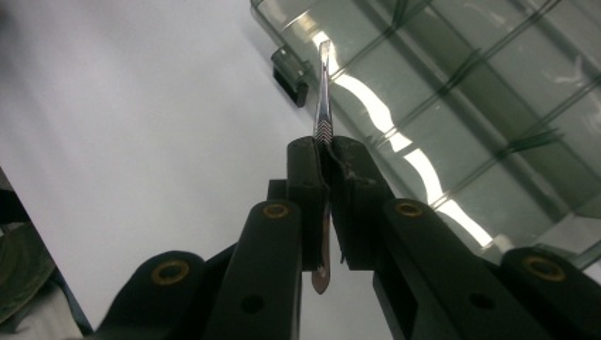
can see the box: Y
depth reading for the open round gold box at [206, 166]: can't see any open round gold box
